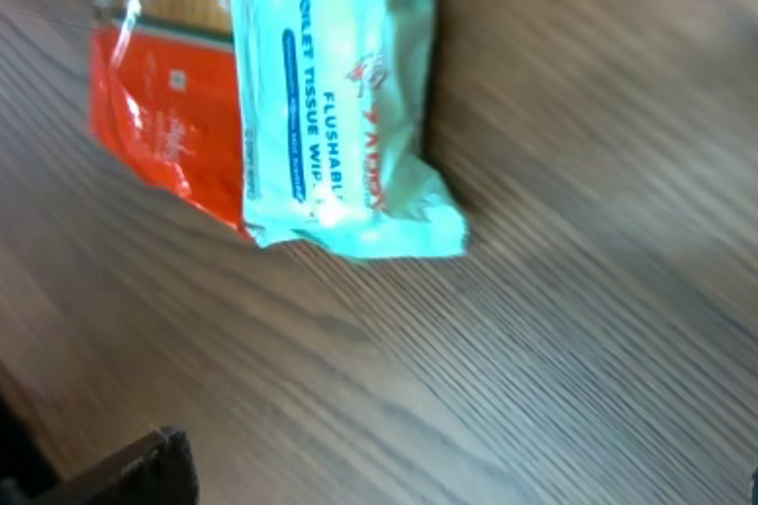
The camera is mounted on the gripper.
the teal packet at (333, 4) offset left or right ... left: 0.037 m
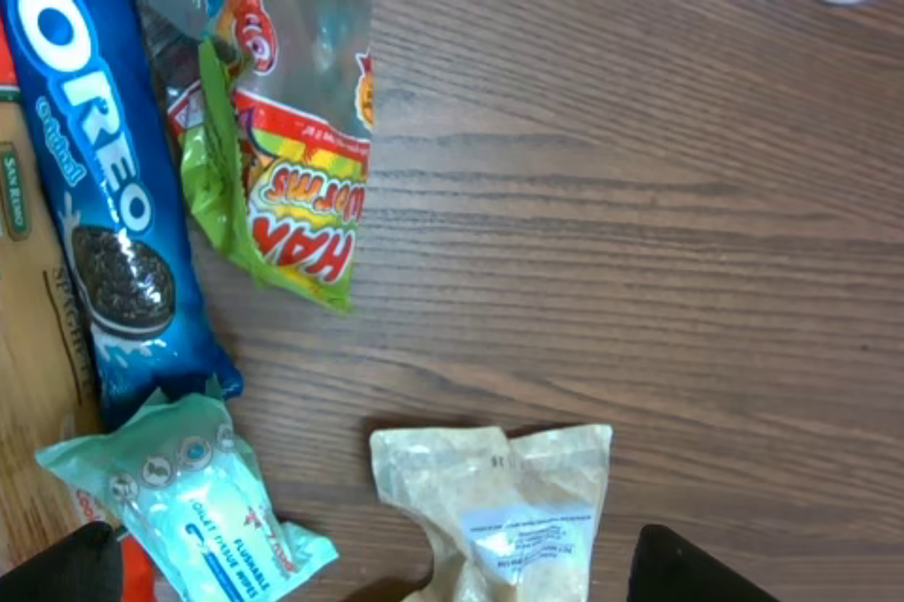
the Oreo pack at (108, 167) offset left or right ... left: 0.094 m
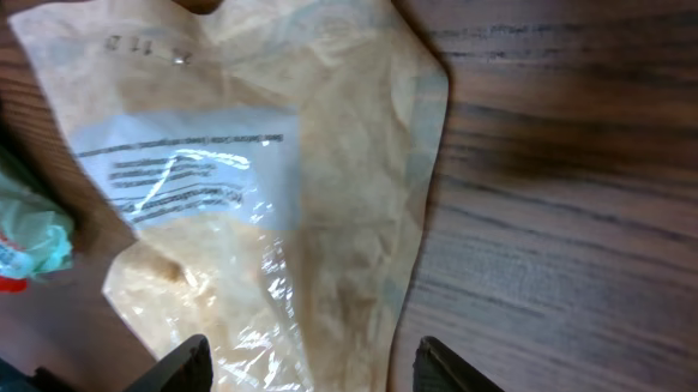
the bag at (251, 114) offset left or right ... left: 0.017 m
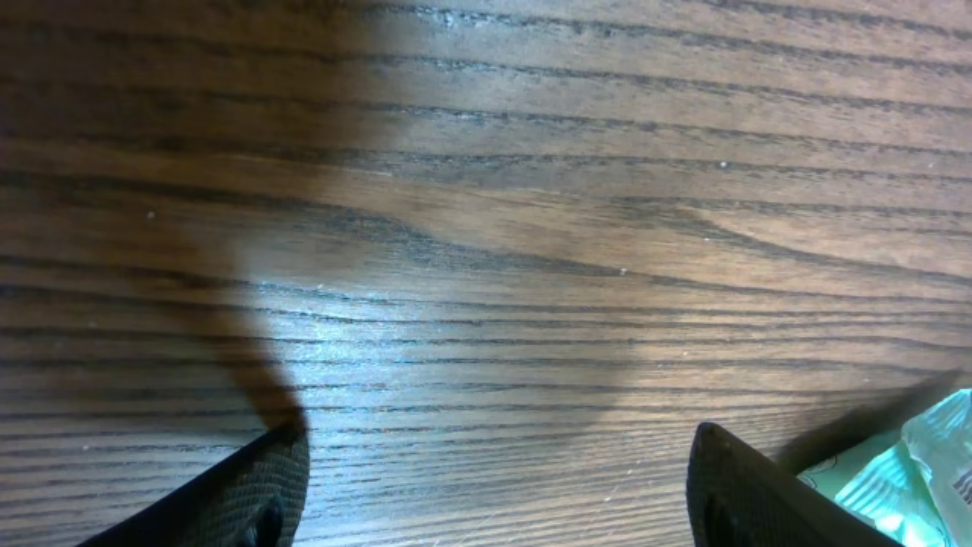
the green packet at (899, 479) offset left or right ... right: 0.122 m
